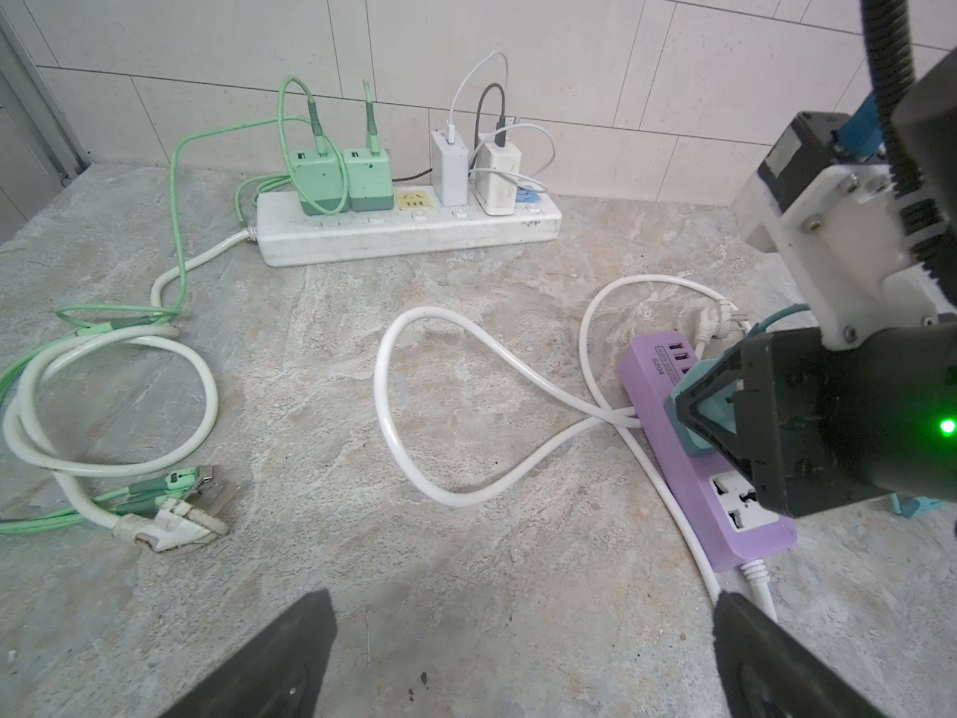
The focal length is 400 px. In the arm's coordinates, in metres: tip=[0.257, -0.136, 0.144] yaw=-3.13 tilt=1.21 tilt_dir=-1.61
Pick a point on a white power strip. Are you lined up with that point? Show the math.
White power strip: pixel (401, 234)
Going straight down, the gripper lands at: (477, 701)
Error right in the image: about -0.098 m
Error up in the image: about 0.341 m
Image right, in the arm's axes = (cos(yaw), sin(yaw)) = (cos(-3.13), sin(-3.13)) = (-1.000, -0.012)
Image up, in the arm's axes = (-sin(yaw), cos(yaw)) = (0.012, -1.000)
Move = error right * image right + error up * image up = -0.098 * (-1.000, -0.012) + 0.341 * (0.012, -1.000) = (0.102, -0.340) m
Goal = tip + move = (0.257, -0.136) + (0.102, -0.340) = (0.359, -0.476) m
Length of the move = sqrt(0.102^2 + (-0.340)^2) = 0.355 m
Lined up (within 0.02 m)? 0.355 >= 0.02, so no
